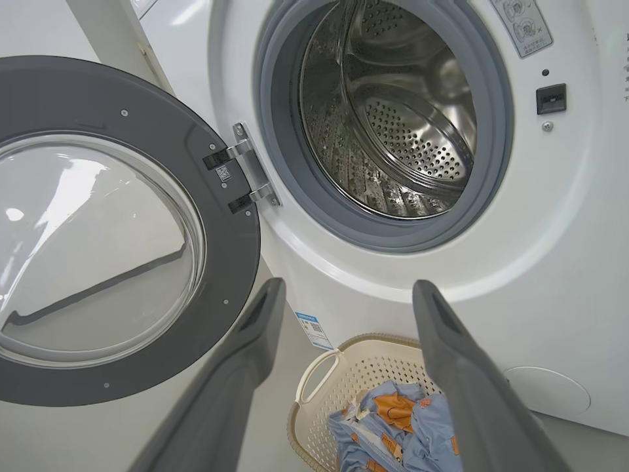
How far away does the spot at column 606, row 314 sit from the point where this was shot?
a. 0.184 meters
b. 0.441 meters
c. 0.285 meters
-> c. 0.285 meters
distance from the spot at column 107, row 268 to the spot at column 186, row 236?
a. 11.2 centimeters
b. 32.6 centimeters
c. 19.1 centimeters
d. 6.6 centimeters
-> a. 11.2 centimeters
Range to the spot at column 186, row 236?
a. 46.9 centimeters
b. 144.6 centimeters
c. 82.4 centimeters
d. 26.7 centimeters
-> a. 46.9 centimeters
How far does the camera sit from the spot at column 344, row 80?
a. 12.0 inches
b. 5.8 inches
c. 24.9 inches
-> c. 24.9 inches
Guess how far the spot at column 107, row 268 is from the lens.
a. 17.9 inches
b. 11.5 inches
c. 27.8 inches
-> a. 17.9 inches
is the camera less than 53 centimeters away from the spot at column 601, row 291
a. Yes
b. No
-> a. Yes
